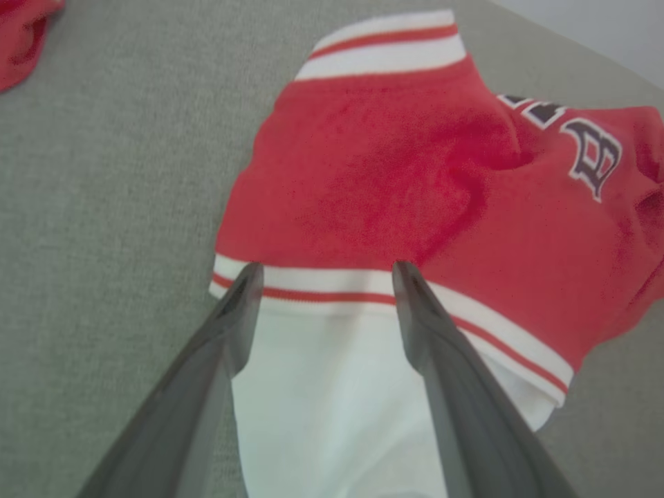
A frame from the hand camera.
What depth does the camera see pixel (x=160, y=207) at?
13.4 cm
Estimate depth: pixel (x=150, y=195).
13.5 cm
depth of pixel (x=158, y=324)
12.0 cm
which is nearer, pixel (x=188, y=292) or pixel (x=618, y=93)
pixel (x=188, y=292)
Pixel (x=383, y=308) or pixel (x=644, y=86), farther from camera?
pixel (x=644, y=86)
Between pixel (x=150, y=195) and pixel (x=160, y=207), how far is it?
0.7 cm
